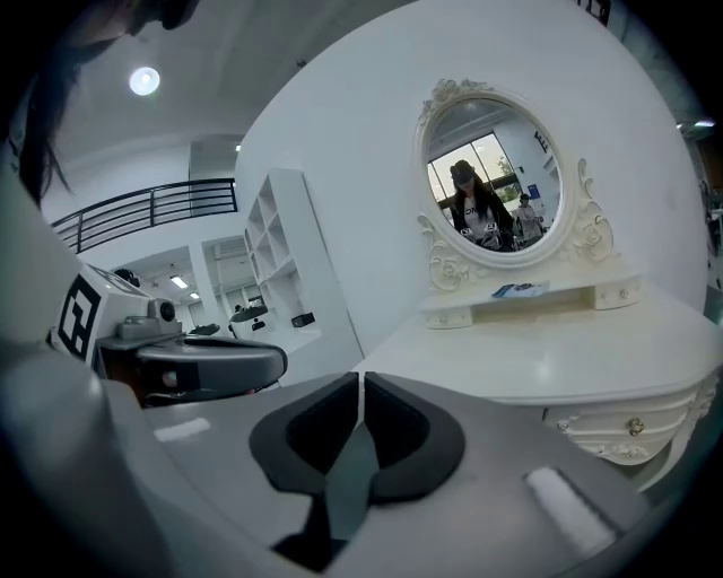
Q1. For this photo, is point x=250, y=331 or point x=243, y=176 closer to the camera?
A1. Point x=250, y=331.

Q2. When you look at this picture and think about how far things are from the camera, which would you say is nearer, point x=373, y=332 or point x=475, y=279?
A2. Point x=475, y=279.

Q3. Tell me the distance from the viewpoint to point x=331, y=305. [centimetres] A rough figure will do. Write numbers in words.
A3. One hundred eight centimetres.

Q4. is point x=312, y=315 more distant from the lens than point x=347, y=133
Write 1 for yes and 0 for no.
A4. 1

